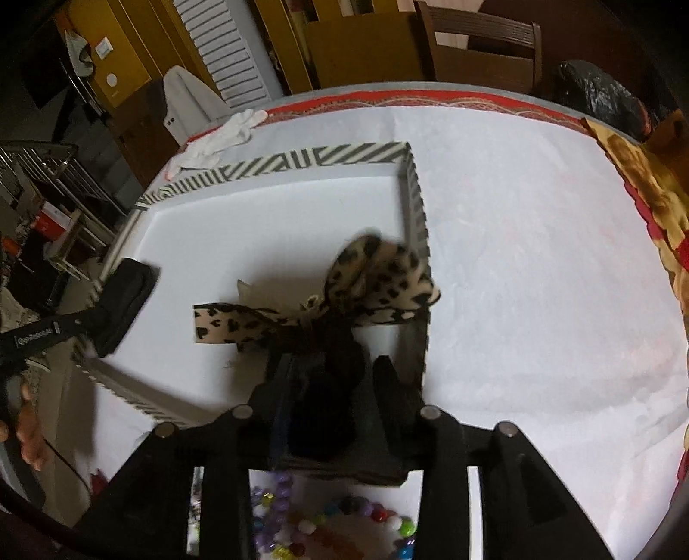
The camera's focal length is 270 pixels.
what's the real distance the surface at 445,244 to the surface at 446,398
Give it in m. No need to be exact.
0.11 meters
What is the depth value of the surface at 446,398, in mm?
131 millimeters
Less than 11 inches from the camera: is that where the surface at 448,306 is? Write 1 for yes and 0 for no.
1
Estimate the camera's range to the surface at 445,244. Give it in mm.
175 millimeters
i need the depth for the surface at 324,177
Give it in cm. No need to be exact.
23 centimeters
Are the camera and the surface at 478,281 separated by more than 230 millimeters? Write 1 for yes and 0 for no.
0
